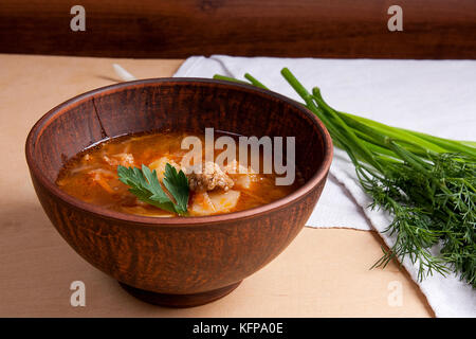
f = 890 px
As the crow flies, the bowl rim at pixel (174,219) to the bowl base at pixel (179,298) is 3in.
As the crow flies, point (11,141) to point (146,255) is 10in.
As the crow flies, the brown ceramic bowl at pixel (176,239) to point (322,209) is 7in.
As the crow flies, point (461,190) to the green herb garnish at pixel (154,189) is 8in.
